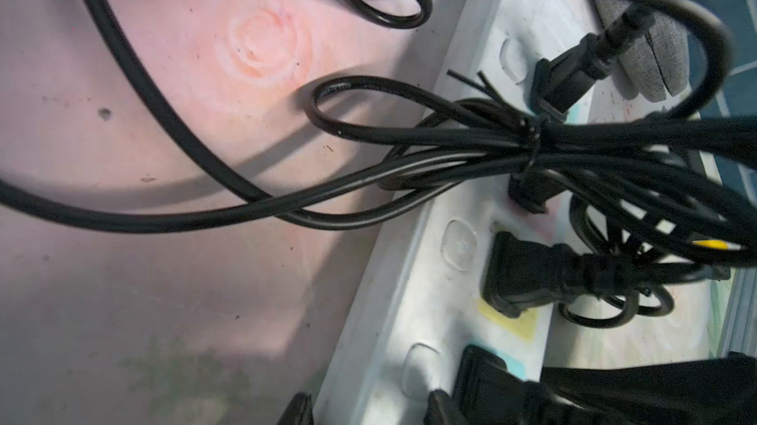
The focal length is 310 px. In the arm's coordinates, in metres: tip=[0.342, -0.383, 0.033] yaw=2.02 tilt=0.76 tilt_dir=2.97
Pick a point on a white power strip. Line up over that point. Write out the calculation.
White power strip: at (421, 312)
Spot straight below the gripper: (365, 397)
Offset right in the picture ≈ 0.013 m
Offset up in the picture ≈ 0.024 m
Picture right, in the arm's axes = (cos(yaw), sin(yaw)) = (cos(2.02), sin(2.02)) = (-0.434, 0.901)
Picture up, in the arm's axes = (-sin(yaw), cos(yaw)) = (-0.901, -0.434)
Move = offset right × picture right + offset up × picture up = 0.013 × (-0.434, 0.901) + 0.024 × (-0.901, -0.434) = (-0.027, 0.001) m
Target = tip + move = (0.342, -0.383) + (-0.027, 0.001) = (0.315, -0.382) m
Distance to move = √((-0.027)² + 0.001²) = 0.027 m
Lined up already (within 0.02 m)? 0.027 ≥ 0.02, so no
